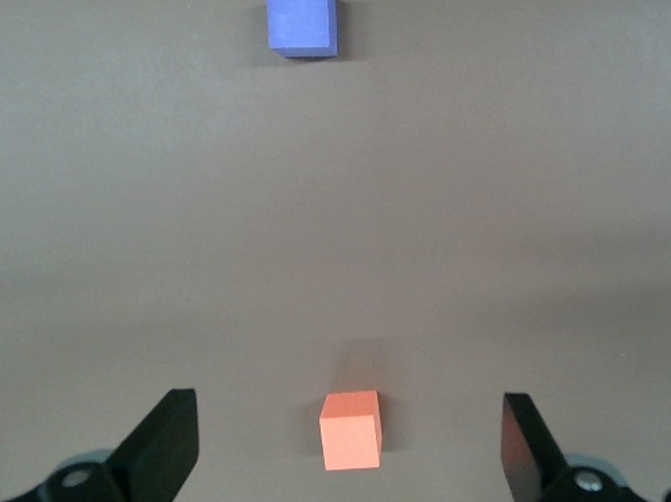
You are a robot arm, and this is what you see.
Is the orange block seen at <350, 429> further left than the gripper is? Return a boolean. true
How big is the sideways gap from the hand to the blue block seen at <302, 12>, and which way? 69 millimetres to the left
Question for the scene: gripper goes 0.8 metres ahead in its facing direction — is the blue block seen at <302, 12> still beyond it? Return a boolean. false
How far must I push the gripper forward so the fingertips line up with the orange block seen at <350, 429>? 386 millimetres
